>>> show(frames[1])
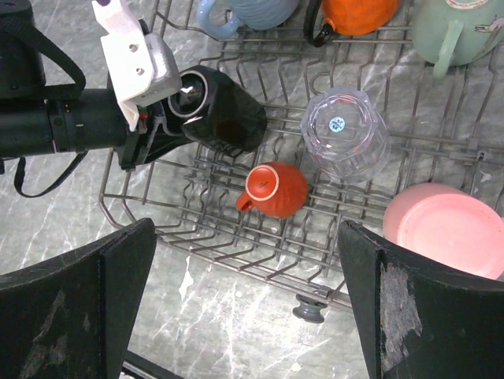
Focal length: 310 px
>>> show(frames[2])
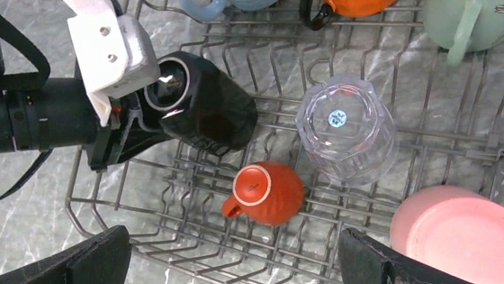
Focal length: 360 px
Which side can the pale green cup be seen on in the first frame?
Right.
